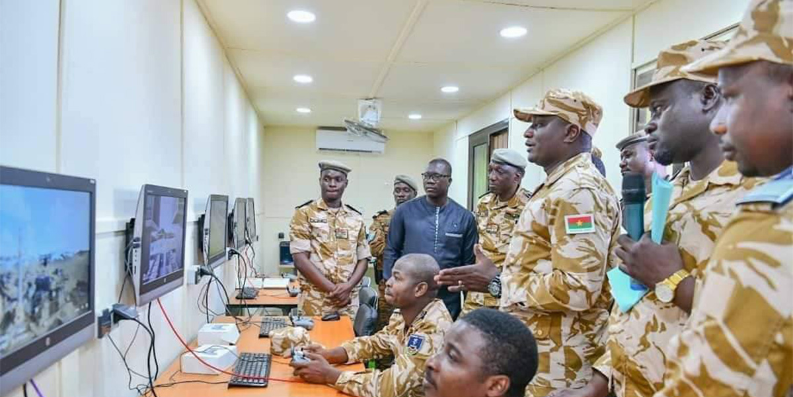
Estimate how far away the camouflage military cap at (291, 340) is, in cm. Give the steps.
Opposite edges: (269, 340), (310, 340)
True span ≈ 18.0 cm
Span in pixels = 310 - 269 = 41 px
Focal length ≈ 480 px
Distance = focal length · true span / span in pixels = 480 · 18.0 / 41 = 210.7 cm
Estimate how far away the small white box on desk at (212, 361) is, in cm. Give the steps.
Opposite edges: (179, 359), (237, 359)
True span ≈ 23.1 cm
Span in pixels = 237 - 179 = 58 px
Distance = focal length · true span / span in pixels = 480 · 23.1 / 58 = 191.2 cm
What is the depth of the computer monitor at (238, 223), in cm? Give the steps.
Opposite edges: (239, 197), (238, 249)
True span ≈ 38.5 cm
Span in pixels = √((239 - 238)² + (249 - 197)²) = 52 px
Distance = focal length · true span / span in pixels = 480 · 38.5 / 52 = 355.4 cm
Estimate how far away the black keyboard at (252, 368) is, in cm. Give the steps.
Opposite edges: (232, 370), (270, 370)
True span ≈ 14.8 cm
Span in pixels = 270 - 232 = 38 px
Distance = focal length · true span / span in pixels = 480 · 14.8 / 38 = 186.9 cm
